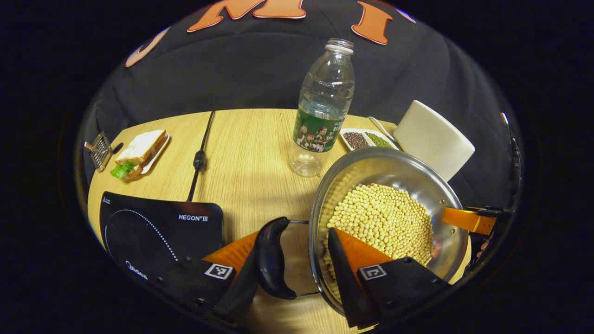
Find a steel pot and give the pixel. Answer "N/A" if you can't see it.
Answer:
(x=385, y=167)
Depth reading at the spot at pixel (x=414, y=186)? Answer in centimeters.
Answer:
19.2 cm
